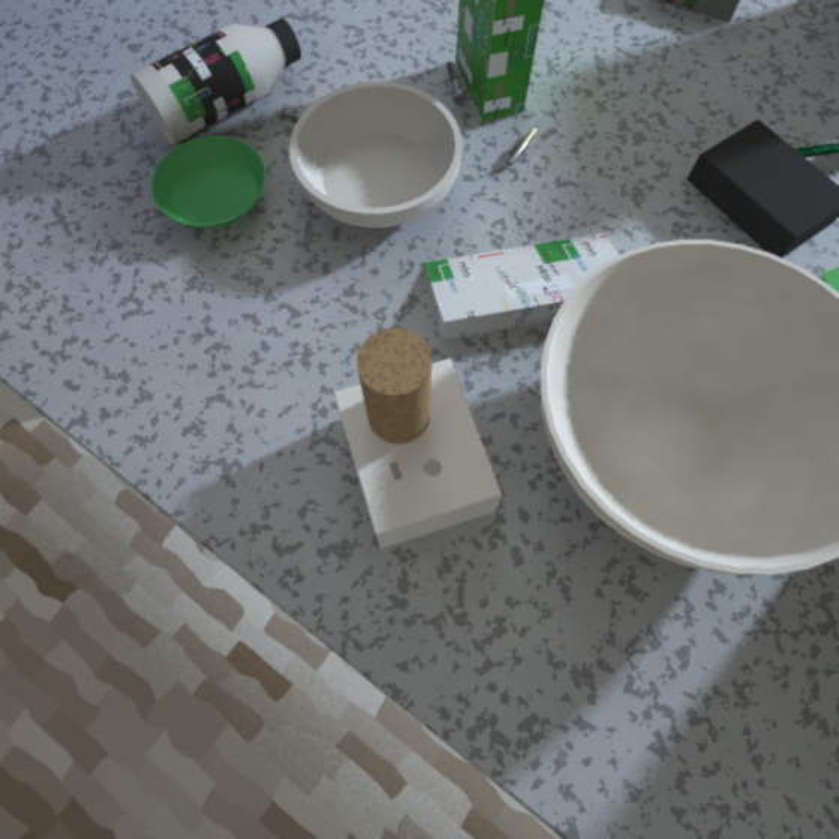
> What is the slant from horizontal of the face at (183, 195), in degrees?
0
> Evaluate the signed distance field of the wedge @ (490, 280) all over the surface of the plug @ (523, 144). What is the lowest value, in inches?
2.8
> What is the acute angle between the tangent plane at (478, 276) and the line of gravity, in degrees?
70
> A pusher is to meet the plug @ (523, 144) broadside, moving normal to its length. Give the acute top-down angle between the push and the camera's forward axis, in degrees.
57
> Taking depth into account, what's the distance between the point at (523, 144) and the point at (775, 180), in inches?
6.9
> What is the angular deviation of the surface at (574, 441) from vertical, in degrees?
43
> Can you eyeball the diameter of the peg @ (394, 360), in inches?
1.4
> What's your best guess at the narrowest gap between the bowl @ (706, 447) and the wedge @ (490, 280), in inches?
0.9
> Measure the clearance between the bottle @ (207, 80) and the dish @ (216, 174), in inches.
0.3
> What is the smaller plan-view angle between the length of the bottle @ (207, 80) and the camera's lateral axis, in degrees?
38
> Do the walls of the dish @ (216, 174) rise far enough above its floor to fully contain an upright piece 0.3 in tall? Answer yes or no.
Yes.
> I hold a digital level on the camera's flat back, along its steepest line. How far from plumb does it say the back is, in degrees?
68
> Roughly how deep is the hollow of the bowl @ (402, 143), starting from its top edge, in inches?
1.1
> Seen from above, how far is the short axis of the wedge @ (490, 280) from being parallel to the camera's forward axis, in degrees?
11
